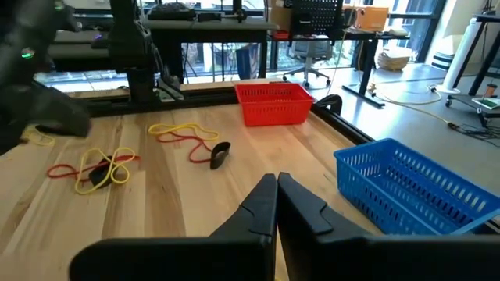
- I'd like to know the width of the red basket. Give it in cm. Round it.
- Looks like 15cm.
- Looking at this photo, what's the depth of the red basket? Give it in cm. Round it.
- Roughly 49cm from the viewpoint.
